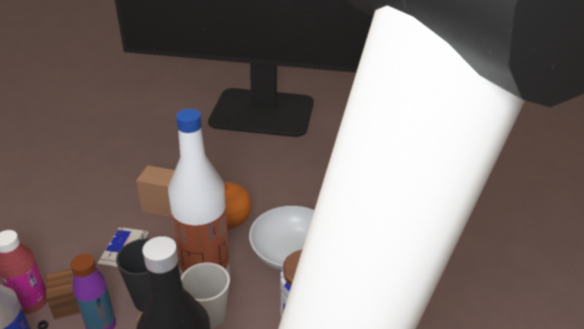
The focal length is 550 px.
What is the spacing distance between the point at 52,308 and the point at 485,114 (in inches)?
28.61

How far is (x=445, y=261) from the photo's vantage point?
0.302 metres

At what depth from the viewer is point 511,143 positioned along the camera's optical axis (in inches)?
46.70

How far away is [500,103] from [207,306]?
0.588 m

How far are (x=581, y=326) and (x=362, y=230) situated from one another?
687 mm

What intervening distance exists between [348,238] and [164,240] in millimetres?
271

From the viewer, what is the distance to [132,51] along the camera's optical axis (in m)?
1.214

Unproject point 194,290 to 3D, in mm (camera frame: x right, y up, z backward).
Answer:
(-142, -182, -802)

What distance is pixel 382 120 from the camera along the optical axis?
0.259 meters

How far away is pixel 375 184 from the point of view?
27.1 cm

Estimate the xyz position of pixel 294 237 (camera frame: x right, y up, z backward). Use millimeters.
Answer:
(3, -124, -939)

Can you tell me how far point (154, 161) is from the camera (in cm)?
110.8

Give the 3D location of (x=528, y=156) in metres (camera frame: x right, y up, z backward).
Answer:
(0.487, 0.016, -1.148)

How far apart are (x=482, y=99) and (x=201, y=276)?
24.73 inches

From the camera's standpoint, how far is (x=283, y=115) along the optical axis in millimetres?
1236

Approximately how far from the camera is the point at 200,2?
1122mm

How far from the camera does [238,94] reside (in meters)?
1.307
